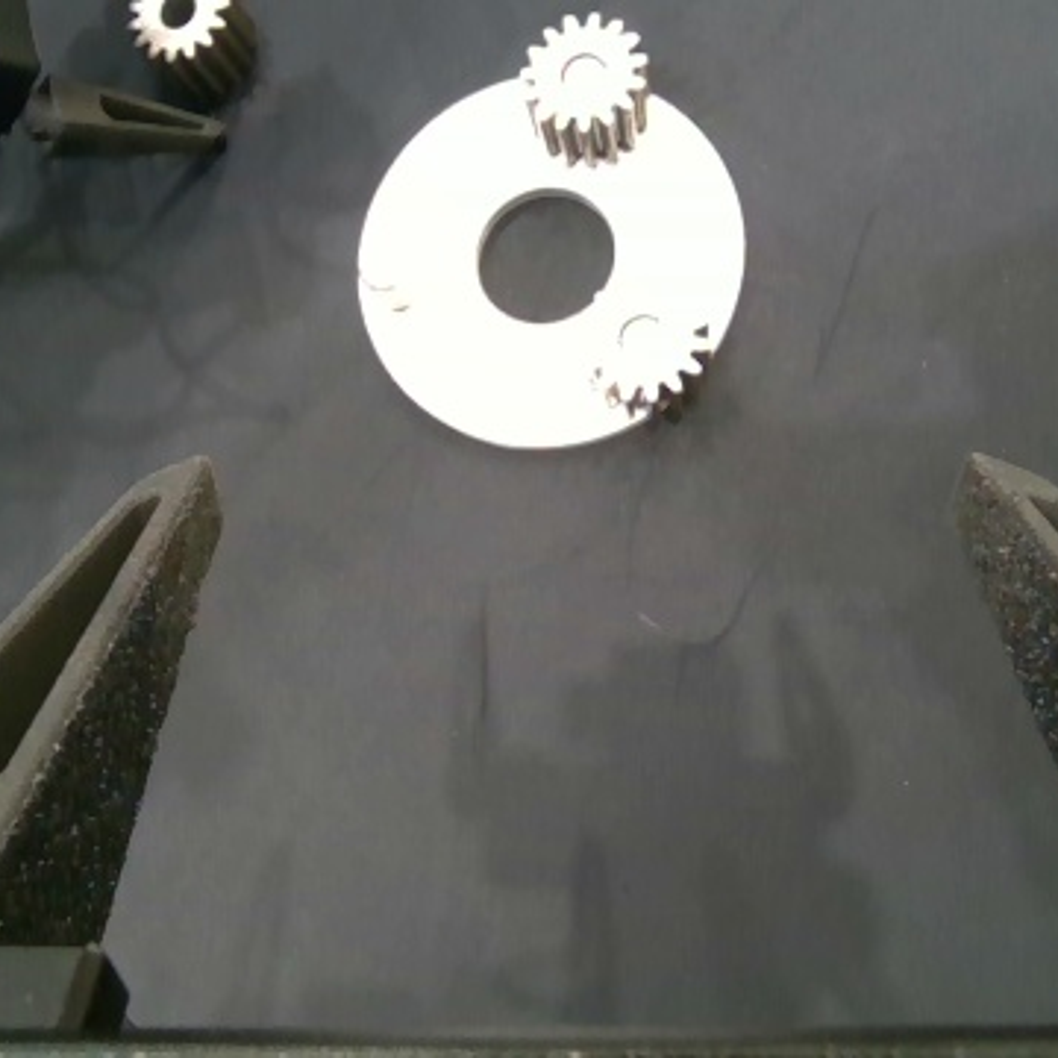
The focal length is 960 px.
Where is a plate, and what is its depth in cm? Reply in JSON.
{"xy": [427, 295], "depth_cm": 34.2}
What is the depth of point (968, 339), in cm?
31.5
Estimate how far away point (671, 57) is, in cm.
34.4
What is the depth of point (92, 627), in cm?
9.4
